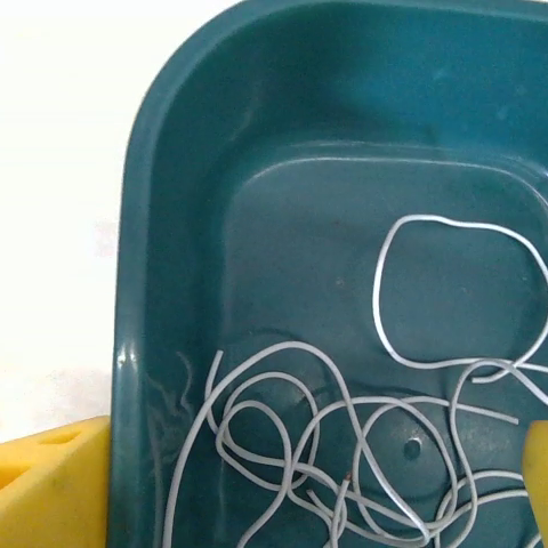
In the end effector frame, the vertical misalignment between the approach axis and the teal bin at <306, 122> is 54 millimetres up.
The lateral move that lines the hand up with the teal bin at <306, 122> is 8 millimetres left.
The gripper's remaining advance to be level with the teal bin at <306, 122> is 80 millimetres.
